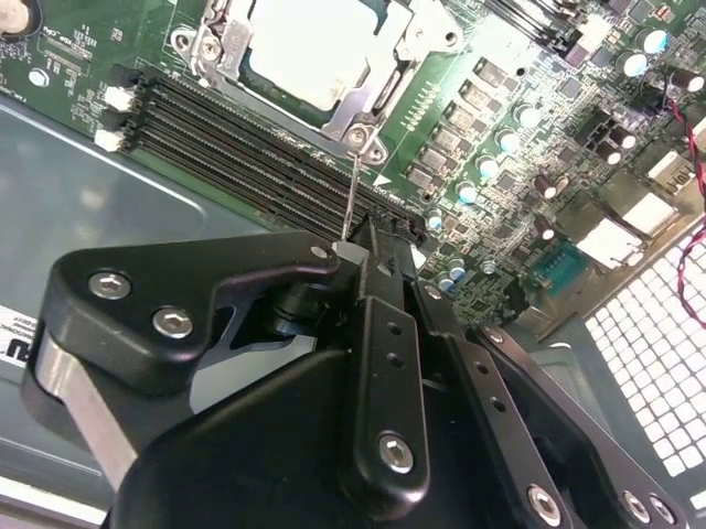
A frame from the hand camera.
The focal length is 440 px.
Query: What depth would a depth sensor at the camera report for the cpu cover @ <364, 105>? Reply in plain English.
Result: 18.2 centimeters.
Query: How much farther away does the point at <558, 187> sit than the silvery cpu @ <314, 50>? Reply in plain English.
Result: That's about 2.8 centimeters.
Query: Looking at this photo, would you say the point at <500, 97> is nearer to the camera than the point at <381, 443>? (Y/N)
Result: N
Query: Camera-to-point at <47, 38> range? Reply in plain English.
Result: 18.2 centimeters.
Query: Depth of the point at <224, 122> from the viewer? Reply in plain English.
Result: I'd estimate 19.6 centimeters.
